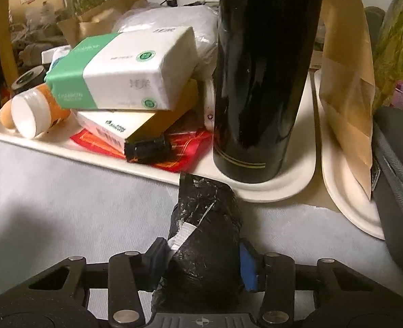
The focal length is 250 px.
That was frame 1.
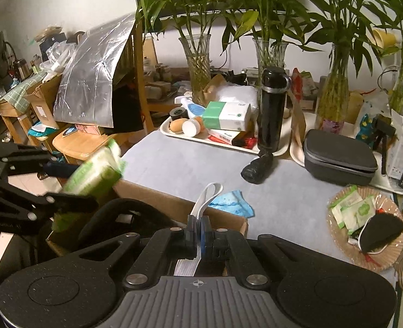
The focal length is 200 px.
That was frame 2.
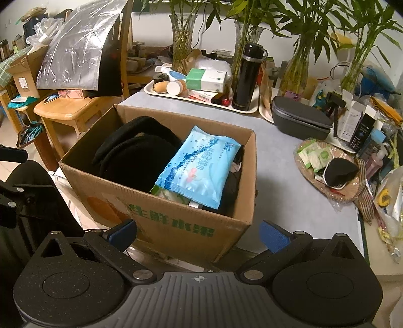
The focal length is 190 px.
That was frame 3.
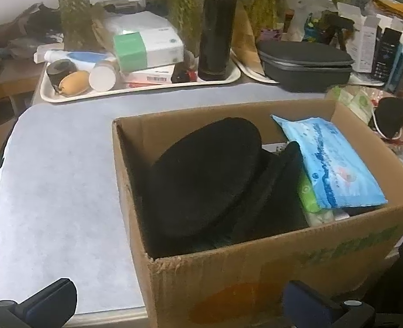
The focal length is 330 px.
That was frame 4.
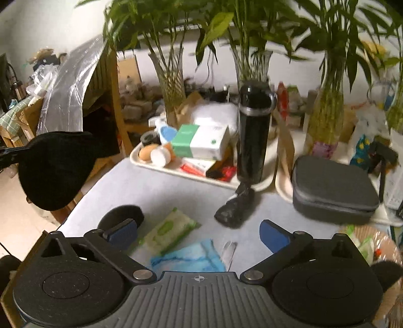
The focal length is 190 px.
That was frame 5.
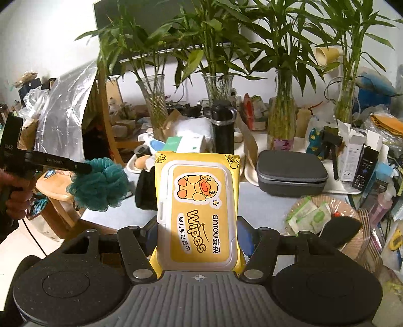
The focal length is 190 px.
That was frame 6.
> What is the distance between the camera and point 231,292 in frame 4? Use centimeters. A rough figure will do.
23 centimetres
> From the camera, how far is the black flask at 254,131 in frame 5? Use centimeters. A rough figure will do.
35 centimetres
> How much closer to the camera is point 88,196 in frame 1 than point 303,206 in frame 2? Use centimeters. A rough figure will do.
23 centimetres
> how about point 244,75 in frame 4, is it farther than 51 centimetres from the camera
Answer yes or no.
yes
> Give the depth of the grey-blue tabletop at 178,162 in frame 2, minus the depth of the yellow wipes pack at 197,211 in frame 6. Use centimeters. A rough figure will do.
48 centimetres
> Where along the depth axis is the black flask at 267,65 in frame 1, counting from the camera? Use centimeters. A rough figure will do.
15 centimetres
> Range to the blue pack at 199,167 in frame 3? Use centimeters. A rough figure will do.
24 centimetres
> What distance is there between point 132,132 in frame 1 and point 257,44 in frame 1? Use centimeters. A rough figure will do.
13 centimetres
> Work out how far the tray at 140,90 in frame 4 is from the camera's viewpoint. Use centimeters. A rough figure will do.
63 centimetres
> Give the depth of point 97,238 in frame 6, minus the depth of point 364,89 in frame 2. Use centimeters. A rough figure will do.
-70 centimetres
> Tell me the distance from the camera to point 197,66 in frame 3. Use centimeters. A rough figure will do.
68 centimetres
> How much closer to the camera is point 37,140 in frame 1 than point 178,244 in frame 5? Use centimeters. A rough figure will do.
12 centimetres
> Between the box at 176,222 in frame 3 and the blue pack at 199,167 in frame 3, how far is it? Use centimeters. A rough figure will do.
8 centimetres
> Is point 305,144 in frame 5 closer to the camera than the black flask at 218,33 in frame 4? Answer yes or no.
yes
